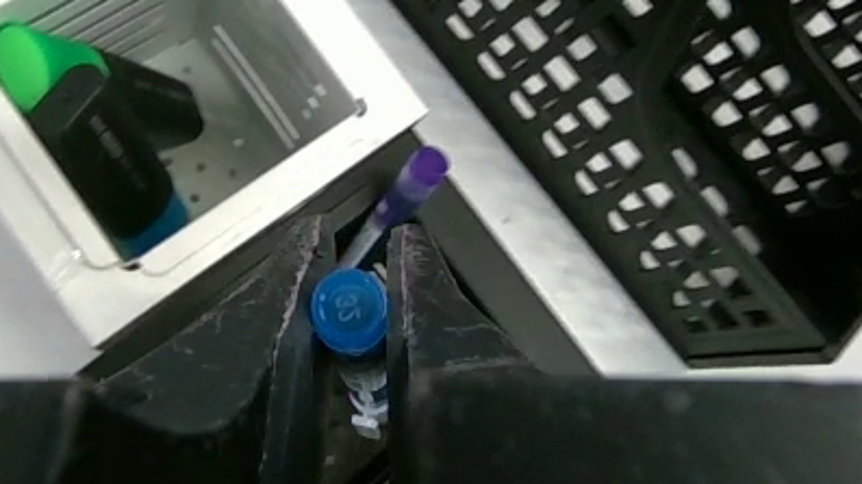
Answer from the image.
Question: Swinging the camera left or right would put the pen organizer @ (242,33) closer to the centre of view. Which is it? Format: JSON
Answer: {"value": "left"}

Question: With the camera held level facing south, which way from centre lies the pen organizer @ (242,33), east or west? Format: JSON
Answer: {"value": "east"}

